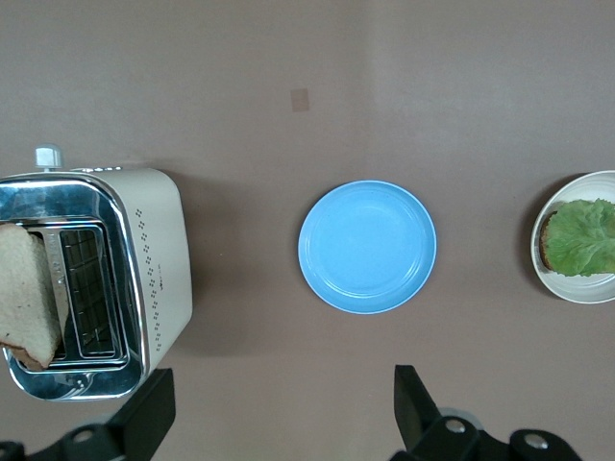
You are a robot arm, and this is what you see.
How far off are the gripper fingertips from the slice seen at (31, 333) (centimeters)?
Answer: 33.7
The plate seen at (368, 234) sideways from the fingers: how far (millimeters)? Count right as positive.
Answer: 95
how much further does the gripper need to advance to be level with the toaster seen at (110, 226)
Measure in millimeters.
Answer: 206
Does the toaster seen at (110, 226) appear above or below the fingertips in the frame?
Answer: above
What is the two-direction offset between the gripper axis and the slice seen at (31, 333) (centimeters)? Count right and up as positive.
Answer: -26.7, -5.4
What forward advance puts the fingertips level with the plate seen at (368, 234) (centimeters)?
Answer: 38.7
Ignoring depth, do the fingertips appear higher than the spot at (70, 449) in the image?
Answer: yes
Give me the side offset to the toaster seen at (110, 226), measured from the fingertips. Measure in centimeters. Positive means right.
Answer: -18.8
